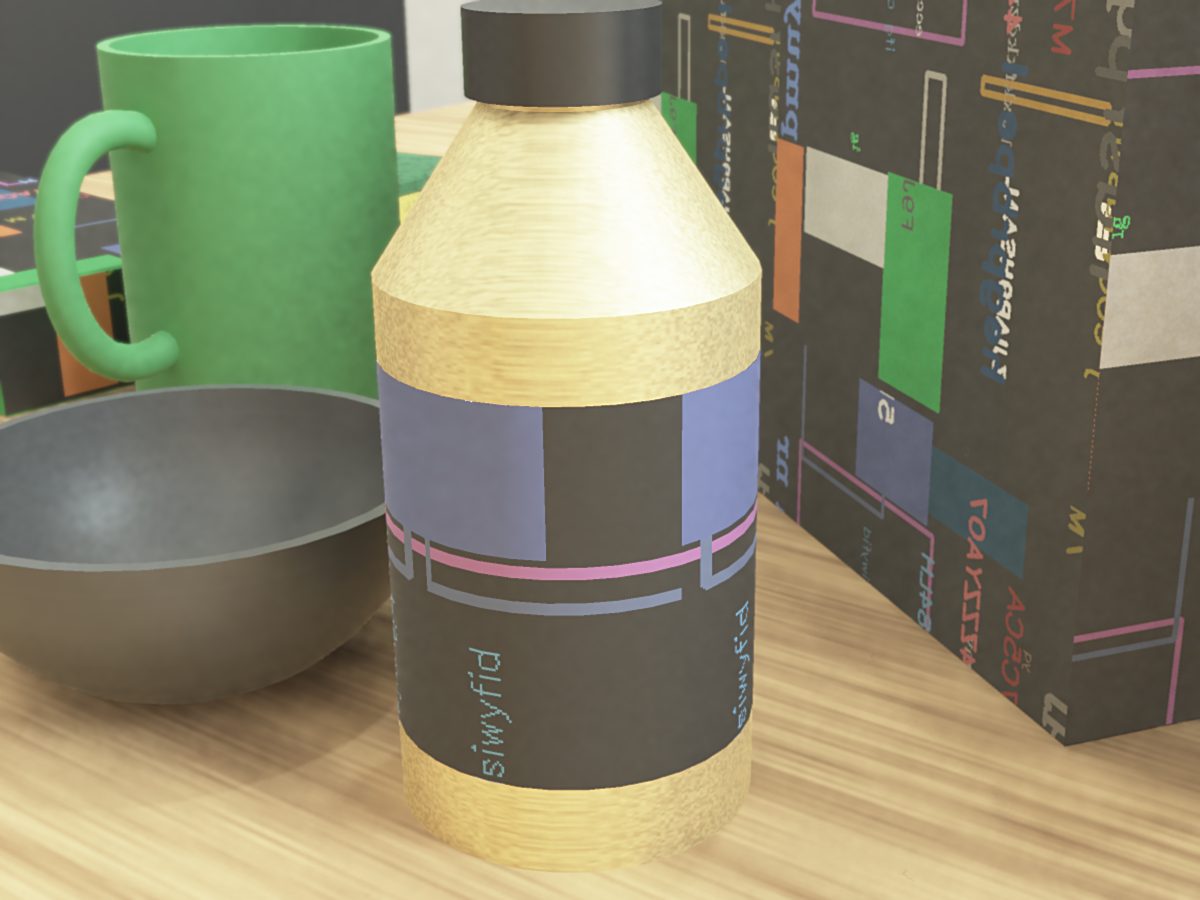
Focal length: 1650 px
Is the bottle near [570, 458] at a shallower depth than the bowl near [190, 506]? yes
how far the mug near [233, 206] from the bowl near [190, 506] approx. 10 cm
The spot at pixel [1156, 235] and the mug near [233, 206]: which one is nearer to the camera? the spot at pixel [1156, 235]
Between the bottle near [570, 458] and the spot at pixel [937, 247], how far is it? approx. 11 cm
